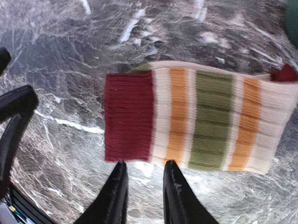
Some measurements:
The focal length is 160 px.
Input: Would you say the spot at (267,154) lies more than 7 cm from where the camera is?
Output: Yep
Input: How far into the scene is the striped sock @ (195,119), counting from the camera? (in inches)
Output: Somewhere near 4.7 in.
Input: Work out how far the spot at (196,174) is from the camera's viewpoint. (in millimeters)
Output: It's about 140 mm away.
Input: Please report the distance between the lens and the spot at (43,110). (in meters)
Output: Maybe 0.172 m.
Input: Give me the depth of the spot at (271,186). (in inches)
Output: Around 4.8 in.
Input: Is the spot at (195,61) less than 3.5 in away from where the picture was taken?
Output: Nope
